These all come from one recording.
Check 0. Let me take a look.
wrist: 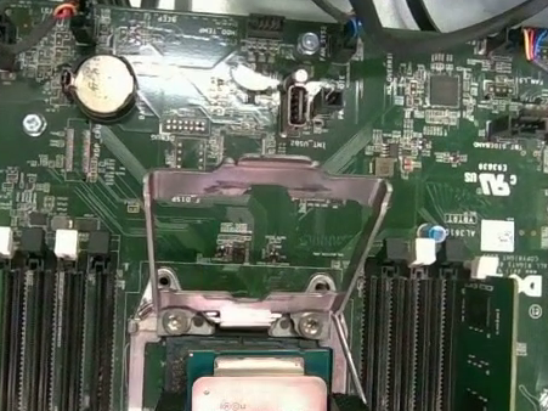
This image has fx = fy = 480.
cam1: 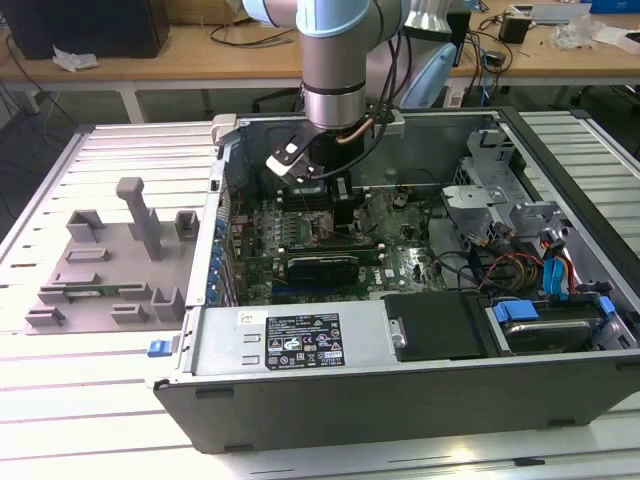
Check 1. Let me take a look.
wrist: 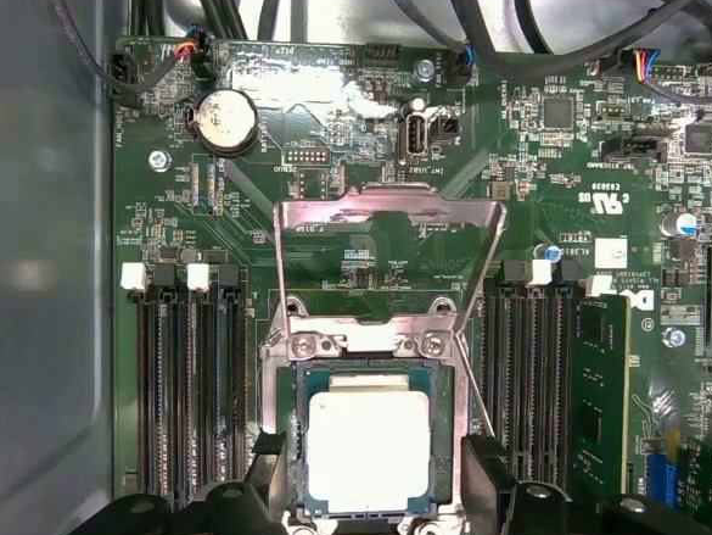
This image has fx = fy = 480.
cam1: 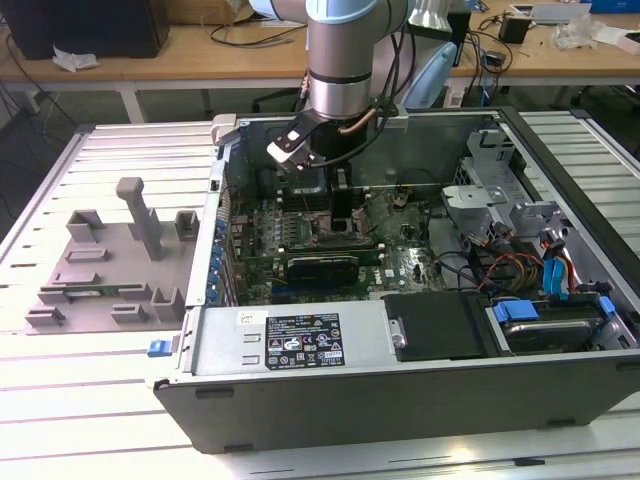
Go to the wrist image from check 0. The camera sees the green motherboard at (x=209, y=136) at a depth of 17.1 centimetres.
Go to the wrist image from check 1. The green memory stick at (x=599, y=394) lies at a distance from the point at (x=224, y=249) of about 14.0 centimetres.
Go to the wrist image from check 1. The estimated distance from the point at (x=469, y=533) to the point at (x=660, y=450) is 8.3 centimetres.
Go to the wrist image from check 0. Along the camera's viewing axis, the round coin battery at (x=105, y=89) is 16.0 centimetres out.
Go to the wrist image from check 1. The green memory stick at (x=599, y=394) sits 16.5 centimetres from the camera.
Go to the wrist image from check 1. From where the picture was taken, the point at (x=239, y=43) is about 17.1 centimetres away.
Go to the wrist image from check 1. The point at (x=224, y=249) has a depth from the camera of 17.3 centimetres.
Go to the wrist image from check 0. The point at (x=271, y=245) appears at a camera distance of 17.2 centimetres.
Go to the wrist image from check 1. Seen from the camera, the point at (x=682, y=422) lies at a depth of 19.2 centimetres.
